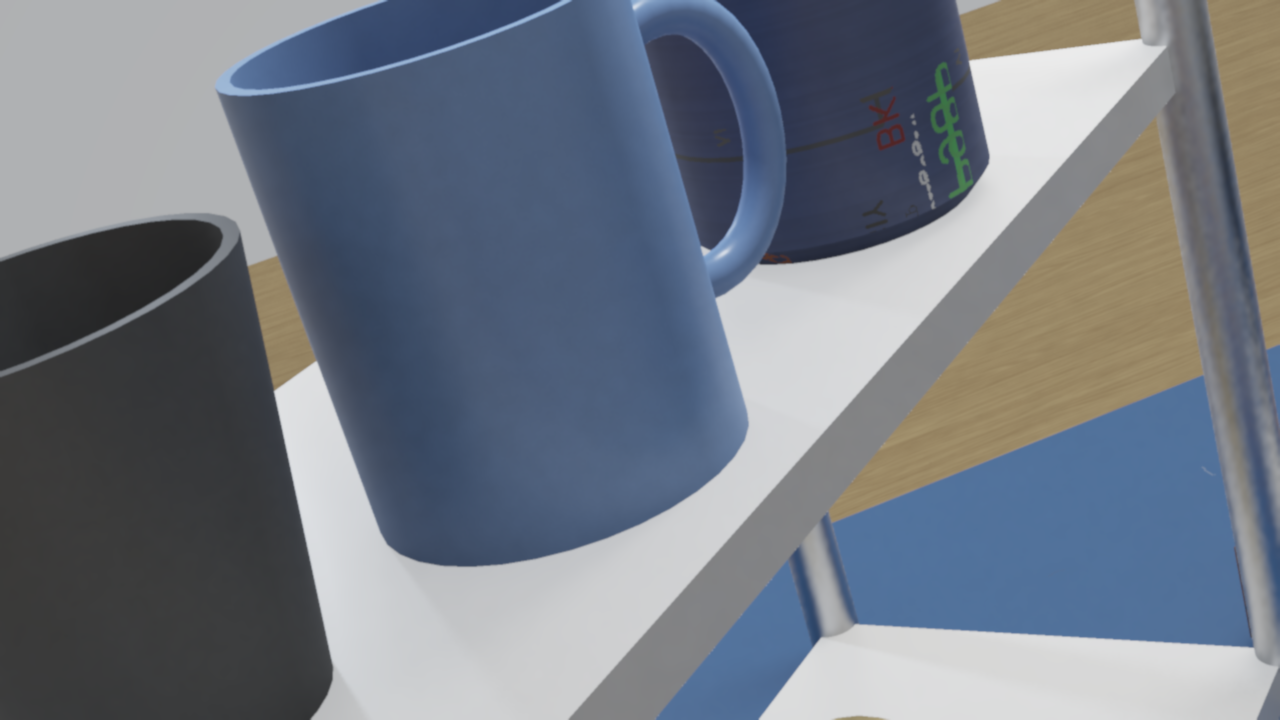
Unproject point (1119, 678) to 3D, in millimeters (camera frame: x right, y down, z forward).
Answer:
(173, 115, 678)

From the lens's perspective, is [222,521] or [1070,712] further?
[1070,712]

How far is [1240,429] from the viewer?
62.4 cm

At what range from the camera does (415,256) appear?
350 millimetres

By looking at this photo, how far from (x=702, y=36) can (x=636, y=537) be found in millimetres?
114

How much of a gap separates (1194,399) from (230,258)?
0.669 metres

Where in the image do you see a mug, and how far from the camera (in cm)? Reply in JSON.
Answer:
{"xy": [508, 259], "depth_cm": 35.1}

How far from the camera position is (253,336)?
1.058ft

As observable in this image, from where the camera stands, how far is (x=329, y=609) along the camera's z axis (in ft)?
1.240

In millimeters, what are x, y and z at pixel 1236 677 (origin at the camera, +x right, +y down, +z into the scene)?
(209, 111, 659)

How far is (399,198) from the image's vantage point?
0.346m

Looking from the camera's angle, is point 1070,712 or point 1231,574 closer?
point 1070,712

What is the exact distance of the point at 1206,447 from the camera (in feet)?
2.781

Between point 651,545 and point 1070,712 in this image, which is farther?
point 1070,712

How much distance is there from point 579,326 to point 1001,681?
38.9 centimetres

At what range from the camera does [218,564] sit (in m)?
0.314

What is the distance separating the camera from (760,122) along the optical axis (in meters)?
0.421

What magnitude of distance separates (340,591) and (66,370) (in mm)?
110
